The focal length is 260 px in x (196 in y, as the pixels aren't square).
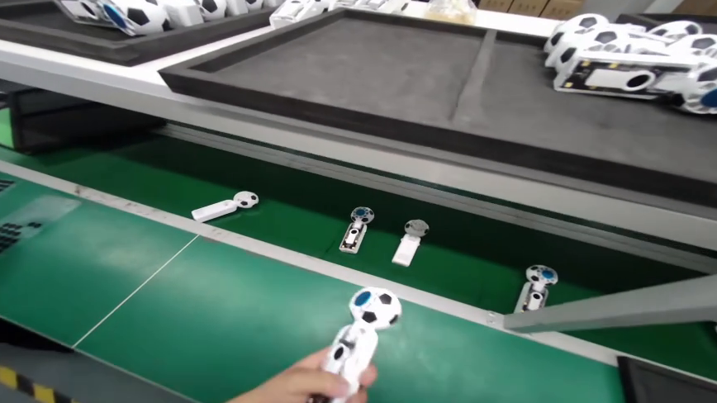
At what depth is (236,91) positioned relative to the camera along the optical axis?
23.7cm

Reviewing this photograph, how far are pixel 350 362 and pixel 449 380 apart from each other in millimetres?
381

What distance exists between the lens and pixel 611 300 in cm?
34.3

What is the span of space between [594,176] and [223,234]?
2.506 feet

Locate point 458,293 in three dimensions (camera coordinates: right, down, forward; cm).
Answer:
(24.6, 30.1, 62.5)

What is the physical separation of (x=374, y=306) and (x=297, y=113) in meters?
0.294

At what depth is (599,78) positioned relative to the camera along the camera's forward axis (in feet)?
0.935

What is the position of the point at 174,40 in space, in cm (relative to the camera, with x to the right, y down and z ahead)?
(-22.2, -25.9, 32.5)

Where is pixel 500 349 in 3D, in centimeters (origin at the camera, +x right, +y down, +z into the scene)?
(29.8, 41.1, 52.8)

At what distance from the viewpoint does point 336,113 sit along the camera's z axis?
21.9 cm

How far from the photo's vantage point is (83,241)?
69.0 centimetres

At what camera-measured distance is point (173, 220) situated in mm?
726

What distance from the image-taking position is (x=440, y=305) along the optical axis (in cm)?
58.4

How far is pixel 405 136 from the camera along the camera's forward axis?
8.58 inches

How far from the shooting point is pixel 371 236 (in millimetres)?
748
